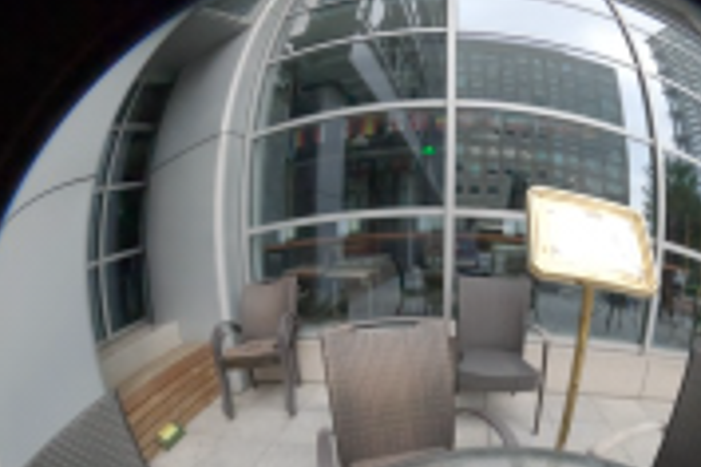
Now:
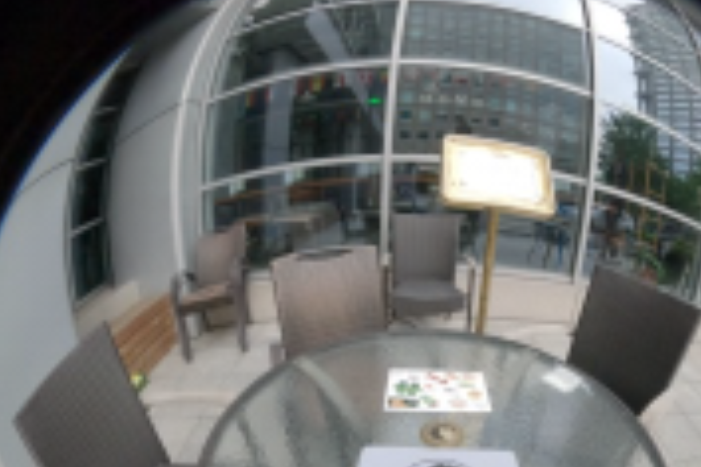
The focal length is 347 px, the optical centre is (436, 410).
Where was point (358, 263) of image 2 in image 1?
[423, 339]
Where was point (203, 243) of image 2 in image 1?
[250, 292]
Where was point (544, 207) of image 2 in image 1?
[645, 283]
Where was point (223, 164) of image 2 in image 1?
[273, 207]
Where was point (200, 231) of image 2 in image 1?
[247, 278]
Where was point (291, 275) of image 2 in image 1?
[344, 349]
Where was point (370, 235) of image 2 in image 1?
[430, 295]
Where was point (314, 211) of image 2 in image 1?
[371, 266]
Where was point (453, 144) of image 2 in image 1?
[541, 199]
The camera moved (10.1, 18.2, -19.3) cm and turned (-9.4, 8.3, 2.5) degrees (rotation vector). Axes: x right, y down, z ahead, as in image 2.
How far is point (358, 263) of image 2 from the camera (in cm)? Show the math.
Match in image 1: (423, 339)
Lens distortion: too large to triangulate
Depth ≈ 143.8 cm
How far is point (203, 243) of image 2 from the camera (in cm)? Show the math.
Match in image 1: (250, 292)
Lens distortion: too large to triangulate
Depth ≈ 224.0 cm
